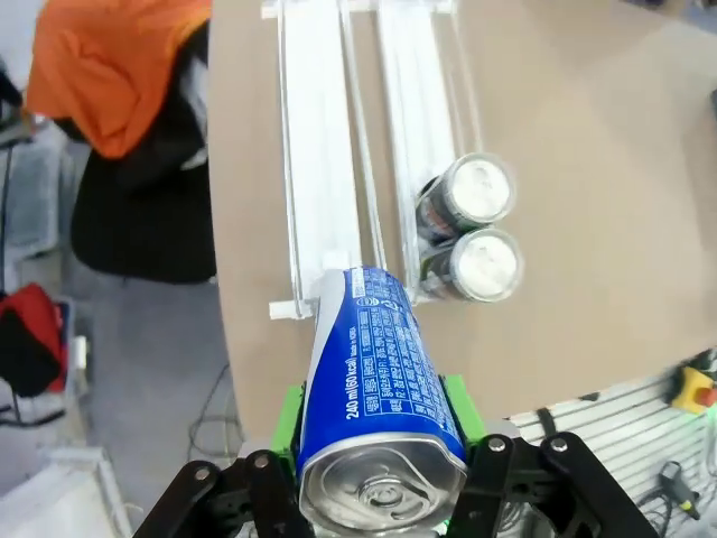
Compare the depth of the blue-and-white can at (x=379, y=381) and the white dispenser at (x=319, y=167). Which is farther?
The white dispenser
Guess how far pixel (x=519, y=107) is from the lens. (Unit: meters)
Around 0.449 meters
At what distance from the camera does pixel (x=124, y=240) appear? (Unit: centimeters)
Around 89.3 centimeters
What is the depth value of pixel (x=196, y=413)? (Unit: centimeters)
Around 127.6 centimeters
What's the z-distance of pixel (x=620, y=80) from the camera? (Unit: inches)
Around 18.1 inches
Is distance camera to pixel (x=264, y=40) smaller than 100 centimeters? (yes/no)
Yes
